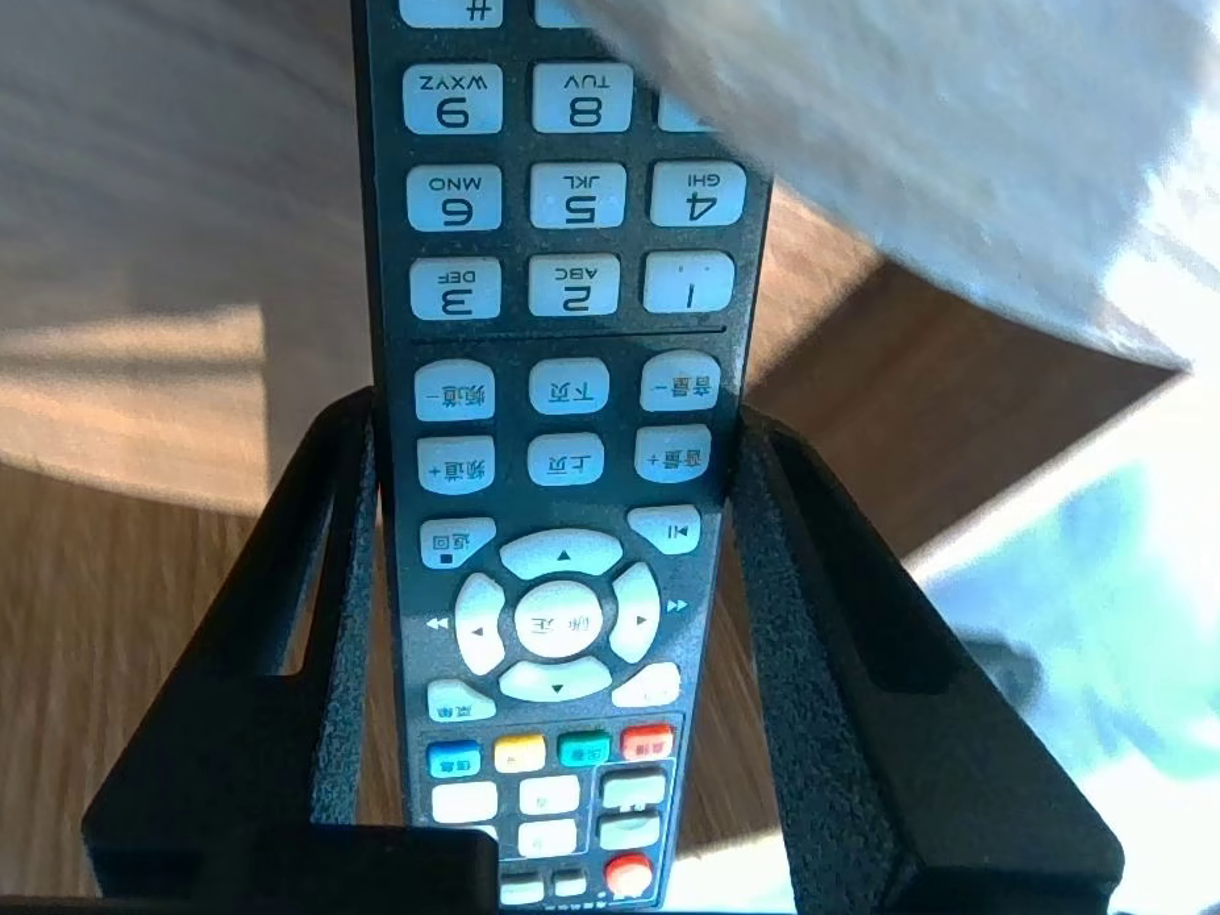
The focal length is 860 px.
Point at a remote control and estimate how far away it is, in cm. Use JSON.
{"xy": [565, 212], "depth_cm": 10.8}
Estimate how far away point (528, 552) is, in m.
0.12
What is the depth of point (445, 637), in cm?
12.9
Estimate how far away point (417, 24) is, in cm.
9.8
